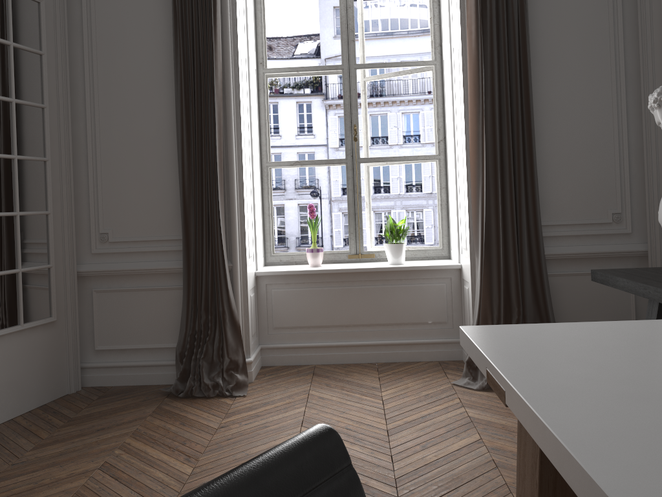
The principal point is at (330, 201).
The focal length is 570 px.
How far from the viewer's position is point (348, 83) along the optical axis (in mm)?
4455

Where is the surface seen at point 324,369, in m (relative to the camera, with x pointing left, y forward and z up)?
(0.05, 4.01, -1.17)

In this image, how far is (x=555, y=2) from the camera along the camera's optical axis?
3.75m

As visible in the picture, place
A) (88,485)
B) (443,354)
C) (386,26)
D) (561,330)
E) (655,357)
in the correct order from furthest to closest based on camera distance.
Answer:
1. (386,26)
2. (443,354)
3. (88,485)
4. (561,330)
5. (655,357)

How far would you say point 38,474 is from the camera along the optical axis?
2.56 m

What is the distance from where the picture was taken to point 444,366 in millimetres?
3956

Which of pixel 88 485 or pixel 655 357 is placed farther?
pixel 88 485

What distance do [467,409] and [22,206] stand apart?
2.82m

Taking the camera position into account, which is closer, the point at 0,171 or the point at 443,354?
the point at 0,171

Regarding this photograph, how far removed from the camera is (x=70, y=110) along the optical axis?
376 cm

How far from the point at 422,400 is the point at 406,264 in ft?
3.72

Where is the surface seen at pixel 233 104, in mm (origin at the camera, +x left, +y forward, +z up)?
(649, 3789, 646)

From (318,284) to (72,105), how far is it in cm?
210

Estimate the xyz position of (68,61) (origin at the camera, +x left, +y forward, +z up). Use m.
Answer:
(1.73, 3.76, 0.93)

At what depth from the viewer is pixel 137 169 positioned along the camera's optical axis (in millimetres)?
3845

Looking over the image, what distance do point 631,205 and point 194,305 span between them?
292 cm

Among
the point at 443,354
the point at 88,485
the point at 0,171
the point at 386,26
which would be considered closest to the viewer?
the point at 88,485

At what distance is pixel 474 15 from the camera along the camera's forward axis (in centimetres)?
367

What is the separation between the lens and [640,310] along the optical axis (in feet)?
12.2

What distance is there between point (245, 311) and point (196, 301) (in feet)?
1.07

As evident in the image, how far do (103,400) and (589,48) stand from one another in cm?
382

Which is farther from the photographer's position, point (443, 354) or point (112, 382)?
point (443, 354)

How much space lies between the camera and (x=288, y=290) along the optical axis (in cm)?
416
